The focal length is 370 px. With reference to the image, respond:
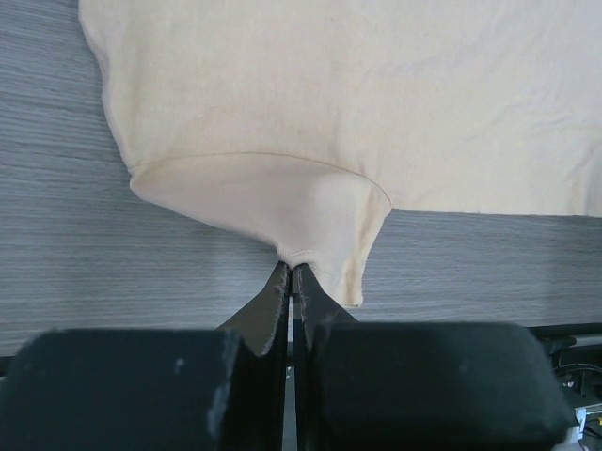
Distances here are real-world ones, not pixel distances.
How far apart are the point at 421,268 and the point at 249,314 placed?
278mm

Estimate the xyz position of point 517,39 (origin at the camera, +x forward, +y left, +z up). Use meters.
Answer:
(0.367, -0.217, 0.189)

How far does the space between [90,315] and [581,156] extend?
506 mm

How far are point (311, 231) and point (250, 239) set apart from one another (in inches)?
2.91

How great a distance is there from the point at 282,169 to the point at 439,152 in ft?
0.508

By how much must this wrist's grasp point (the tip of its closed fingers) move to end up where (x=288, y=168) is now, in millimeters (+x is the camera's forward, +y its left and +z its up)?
(137, 7, 64)

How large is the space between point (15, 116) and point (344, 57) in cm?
23.6

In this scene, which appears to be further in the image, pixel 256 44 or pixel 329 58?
pixel 329 58

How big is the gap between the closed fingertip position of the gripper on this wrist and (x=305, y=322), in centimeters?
6.2

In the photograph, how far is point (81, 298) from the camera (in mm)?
243

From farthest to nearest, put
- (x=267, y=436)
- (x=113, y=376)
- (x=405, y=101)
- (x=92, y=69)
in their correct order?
(x=405, y=101), (x=92, y=69), (x=267, y=436), (x=113, y=376)

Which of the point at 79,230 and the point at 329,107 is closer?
the point at 79,230

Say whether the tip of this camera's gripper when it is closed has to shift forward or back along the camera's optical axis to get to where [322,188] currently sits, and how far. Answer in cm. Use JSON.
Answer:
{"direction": "forward", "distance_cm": 8.1}

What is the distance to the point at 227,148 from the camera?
27.2 cm

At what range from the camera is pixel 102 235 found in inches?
9.69

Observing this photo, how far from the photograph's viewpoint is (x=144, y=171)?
0.250 meters

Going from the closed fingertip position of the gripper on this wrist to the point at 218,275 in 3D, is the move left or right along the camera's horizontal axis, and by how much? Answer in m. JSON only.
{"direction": "left", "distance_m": 0.059}

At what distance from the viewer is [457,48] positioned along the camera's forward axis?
341mm

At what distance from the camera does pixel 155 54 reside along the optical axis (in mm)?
251

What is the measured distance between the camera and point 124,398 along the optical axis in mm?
30

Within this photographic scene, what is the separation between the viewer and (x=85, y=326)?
0.245 meters

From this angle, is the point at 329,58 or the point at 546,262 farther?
the point at 546,262

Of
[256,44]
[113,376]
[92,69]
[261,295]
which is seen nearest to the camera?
[113,376]

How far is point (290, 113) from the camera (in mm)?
288

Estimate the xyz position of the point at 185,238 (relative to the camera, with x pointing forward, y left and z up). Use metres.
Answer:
(0.265, 0.083, -0.008)

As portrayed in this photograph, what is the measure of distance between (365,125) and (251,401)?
28.9 cm

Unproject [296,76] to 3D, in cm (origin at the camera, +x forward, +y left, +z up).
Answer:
(28.8, 0.4, 11.8)
